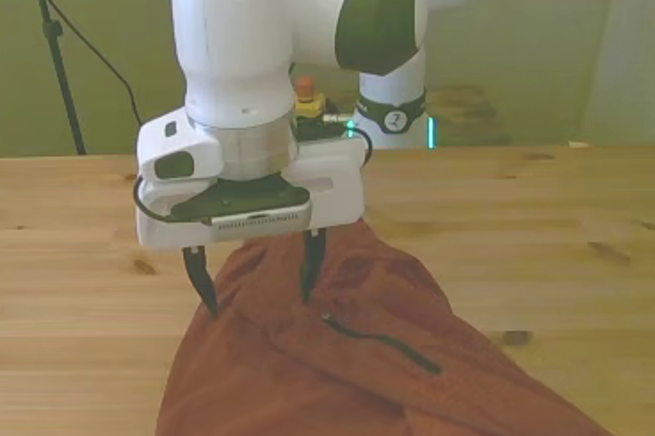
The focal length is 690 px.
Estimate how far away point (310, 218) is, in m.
0.61
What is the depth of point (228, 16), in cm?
47.5
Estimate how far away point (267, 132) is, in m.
0.53
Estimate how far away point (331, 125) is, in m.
0.58
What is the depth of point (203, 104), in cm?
52.4
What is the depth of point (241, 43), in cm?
48.5
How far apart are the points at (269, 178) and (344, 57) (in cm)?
11.5
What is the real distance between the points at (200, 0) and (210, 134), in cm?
10.4
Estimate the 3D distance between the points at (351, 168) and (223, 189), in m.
0.11
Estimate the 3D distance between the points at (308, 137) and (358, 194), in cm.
7.0
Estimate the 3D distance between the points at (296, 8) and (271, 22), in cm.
6.0
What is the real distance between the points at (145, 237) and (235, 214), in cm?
8.1
